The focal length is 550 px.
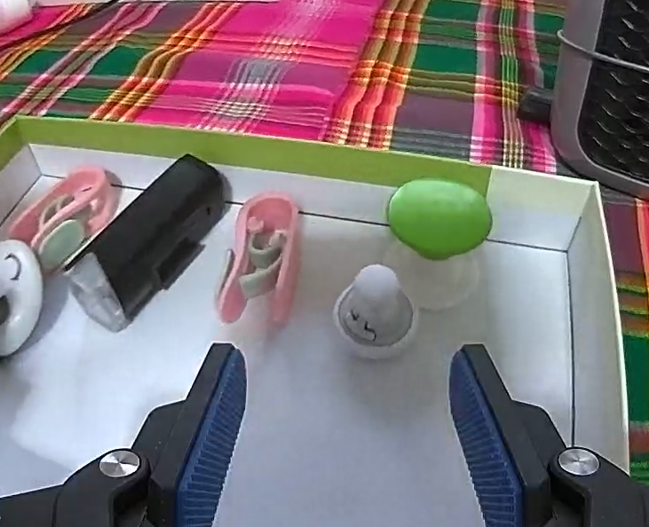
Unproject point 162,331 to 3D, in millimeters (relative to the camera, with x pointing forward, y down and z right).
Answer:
(178, 23, -55)

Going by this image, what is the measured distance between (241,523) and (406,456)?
4.9 cm

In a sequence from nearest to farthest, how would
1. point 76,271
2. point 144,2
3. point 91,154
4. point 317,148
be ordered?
point 76,271 < point 317,148 < point 91,154 < point 144,2

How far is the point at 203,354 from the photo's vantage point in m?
0.172

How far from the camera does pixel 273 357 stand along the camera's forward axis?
17.0cm

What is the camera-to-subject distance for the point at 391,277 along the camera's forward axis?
0.498 feet

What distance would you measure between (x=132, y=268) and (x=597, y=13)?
0.600 feet

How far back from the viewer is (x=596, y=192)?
16.2 cm

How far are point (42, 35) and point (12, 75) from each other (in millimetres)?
65

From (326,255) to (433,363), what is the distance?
0.182 ft

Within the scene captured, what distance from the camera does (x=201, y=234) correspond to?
19.5 cm

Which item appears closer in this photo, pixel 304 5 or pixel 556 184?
pixel 556 184

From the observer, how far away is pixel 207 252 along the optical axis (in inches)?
7.81

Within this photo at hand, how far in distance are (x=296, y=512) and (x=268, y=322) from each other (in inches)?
2.51

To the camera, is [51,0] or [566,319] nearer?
[566,319]

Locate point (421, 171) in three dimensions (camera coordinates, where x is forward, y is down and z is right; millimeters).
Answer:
(180, -31, 32)

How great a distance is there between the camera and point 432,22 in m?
0.327

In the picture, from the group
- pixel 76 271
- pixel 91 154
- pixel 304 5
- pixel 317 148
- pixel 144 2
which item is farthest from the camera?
pixel 144 2

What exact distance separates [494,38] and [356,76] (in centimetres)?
10.3

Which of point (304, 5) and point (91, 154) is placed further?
point (304, 5)

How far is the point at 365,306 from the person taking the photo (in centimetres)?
15.6

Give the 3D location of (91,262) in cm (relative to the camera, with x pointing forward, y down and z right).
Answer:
(16.3, 0.0, -7.4)

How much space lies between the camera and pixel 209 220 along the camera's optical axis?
196mm
